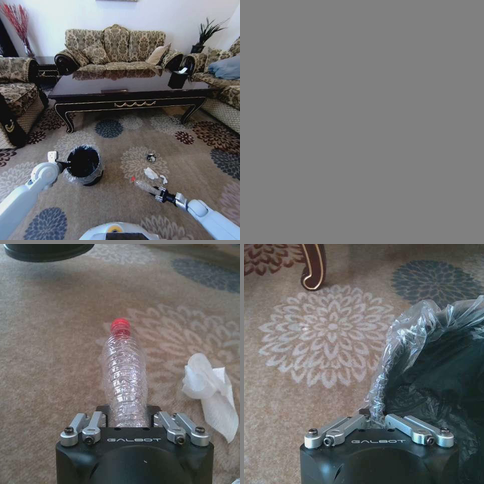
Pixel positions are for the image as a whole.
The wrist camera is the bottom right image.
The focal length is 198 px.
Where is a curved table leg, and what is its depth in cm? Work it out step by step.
Location: (313, 266)
Endpoints: (305, 267), (325, 267)
Span in pixels = 325 - 305 = 20 px
Actual span ≈ 6.8 cm
Distance = focal length · actual span / span in pixels = 198 · 6.8 / 20 = 67.3 cm
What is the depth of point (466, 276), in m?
0.842
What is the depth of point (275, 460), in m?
0.413
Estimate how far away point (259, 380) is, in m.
0.515
